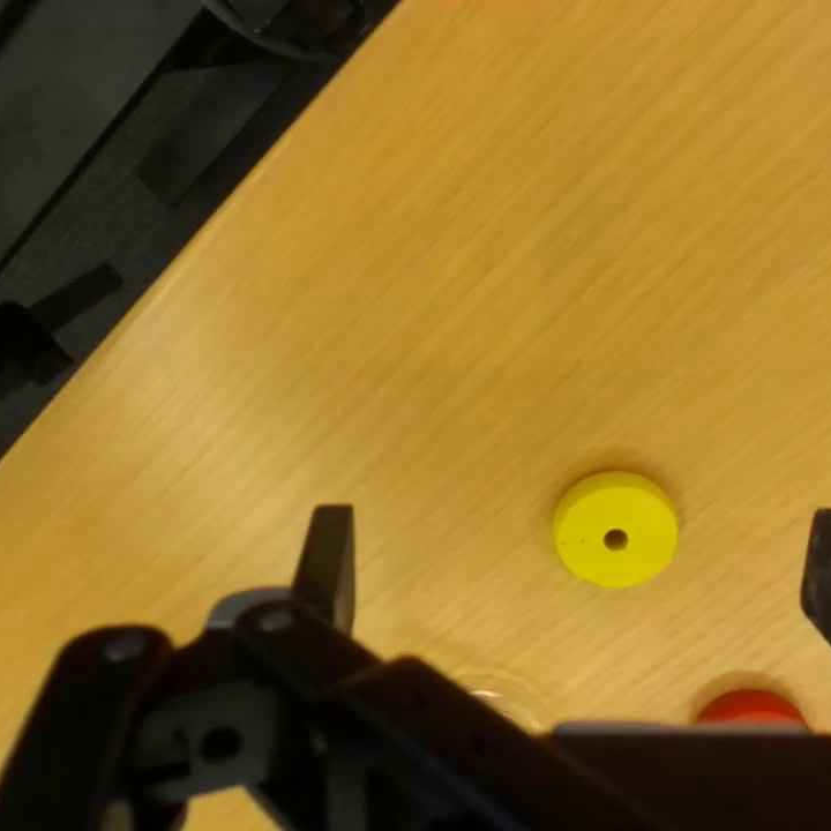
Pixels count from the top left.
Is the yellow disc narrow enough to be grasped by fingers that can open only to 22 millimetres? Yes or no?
No.

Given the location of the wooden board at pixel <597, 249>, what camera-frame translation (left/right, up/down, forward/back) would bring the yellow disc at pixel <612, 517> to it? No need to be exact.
10 millimetres left; 75 millimetres up; 26 millimetres back.

